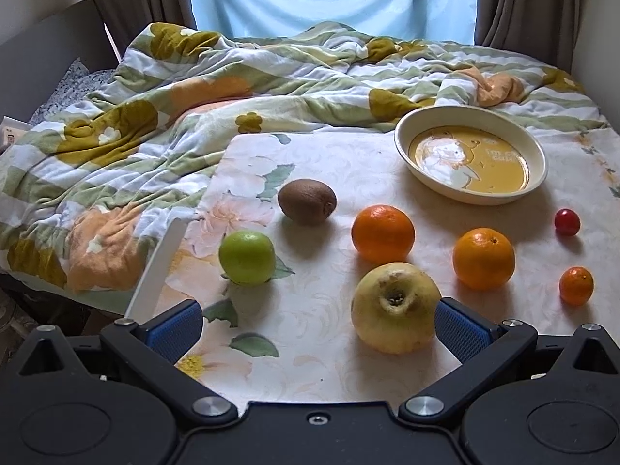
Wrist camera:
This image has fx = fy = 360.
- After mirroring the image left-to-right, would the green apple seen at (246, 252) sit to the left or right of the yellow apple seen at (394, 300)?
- Right
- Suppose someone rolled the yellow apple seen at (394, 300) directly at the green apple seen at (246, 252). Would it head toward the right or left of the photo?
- Left
